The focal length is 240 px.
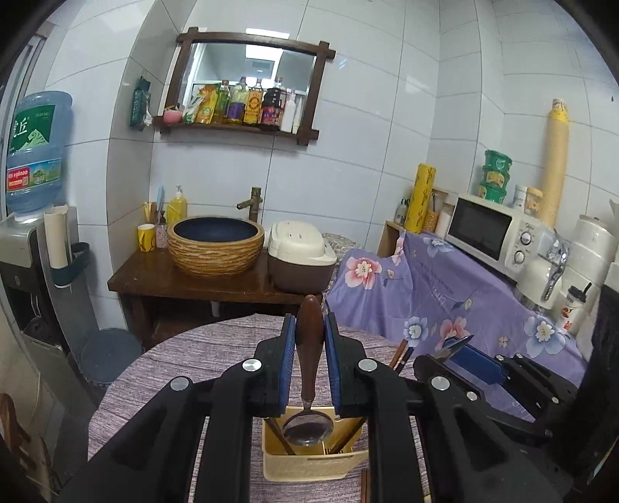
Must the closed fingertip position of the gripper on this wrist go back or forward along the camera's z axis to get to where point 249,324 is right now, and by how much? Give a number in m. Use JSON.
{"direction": "forward", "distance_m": 0.473}

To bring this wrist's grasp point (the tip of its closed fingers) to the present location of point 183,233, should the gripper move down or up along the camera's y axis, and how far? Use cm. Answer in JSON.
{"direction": "up", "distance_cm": 13.9}

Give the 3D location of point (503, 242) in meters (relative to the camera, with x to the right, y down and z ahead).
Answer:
(0.722, -0.065, 0.666)

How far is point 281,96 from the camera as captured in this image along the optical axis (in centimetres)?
83.6

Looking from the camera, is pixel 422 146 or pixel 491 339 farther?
pixel 422 146

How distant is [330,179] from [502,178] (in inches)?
33.17

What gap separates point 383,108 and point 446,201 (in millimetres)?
595

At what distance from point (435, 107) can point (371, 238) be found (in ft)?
3.092

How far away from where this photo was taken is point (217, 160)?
971mm

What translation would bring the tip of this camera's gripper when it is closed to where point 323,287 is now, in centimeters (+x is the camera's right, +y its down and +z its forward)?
(4.8, 6.3, 69.9)

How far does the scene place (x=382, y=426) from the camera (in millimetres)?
51

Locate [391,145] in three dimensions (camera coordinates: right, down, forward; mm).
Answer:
(447, -627, 1140)

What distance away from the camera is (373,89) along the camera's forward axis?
98.3 centimetres

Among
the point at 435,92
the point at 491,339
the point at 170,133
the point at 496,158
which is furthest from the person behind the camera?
the point at 435,92

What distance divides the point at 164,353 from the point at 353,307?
0.623m

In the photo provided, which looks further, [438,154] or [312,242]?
[438,154]

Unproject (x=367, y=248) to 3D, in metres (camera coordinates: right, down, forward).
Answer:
(0.339, -0.063, 1.370)

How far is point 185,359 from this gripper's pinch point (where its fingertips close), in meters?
0.450

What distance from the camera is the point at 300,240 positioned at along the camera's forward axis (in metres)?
0.747

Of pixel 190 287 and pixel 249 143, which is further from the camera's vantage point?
pixel 249 143

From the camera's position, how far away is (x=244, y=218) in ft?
3.306

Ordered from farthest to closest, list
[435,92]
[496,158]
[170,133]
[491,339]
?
[435,92]
[170,133]
[496,158]
[491,339]

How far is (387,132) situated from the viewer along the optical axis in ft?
3.619

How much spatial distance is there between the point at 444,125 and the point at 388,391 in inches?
58.02

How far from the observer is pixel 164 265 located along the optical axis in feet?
2.607

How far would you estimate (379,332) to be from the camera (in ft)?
2.762

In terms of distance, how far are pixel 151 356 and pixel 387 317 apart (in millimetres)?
783
